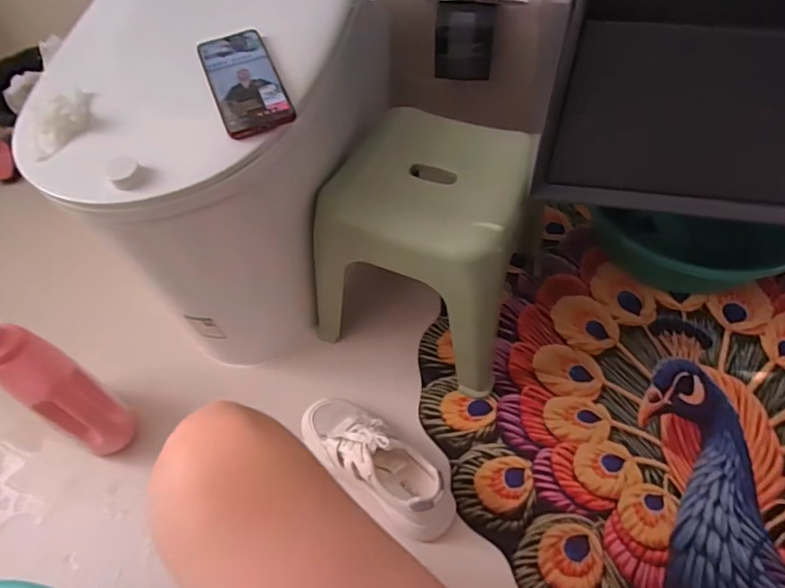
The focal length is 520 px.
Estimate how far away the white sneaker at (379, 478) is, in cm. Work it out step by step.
Edge pixels: (313, 403), (444, 533)
Actual size parallel to the image plane ≈ 25.2 cm
Size in the image = sqrt((444 - 313)^2 + (533 - 403)^2) = 185 px
Depth = focal length * actual size / size in the image = 520 * 25.2 / 185 = 70.8 cm
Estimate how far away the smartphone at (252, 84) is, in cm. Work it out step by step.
Edge pixels: (229, 34), (265, 132)
Actual size parallel to the image plane ≈ 11.6 cm
Size in the image = sqrt((265 - 229)^2 + (132 - 34)^2) = 104 px
Depth = focal length * actual size / size in the image = 520 * 11.6 / 104 = 58.0 cm
